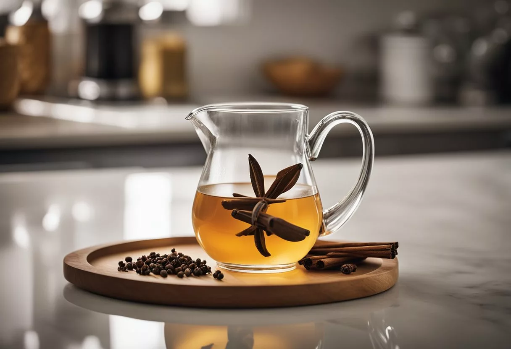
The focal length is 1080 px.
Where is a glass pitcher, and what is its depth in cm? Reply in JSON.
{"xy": [272, 156], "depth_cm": 85.2}
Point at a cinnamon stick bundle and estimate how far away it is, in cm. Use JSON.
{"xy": [345, 253], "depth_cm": 86.2}
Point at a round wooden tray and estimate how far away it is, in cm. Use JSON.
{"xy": [225, 290], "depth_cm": 77.0}
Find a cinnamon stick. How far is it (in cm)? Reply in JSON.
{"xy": [350, 244], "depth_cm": 87.8}
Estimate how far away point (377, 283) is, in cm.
80.7
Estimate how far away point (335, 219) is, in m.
0.859
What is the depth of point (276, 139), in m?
0.850
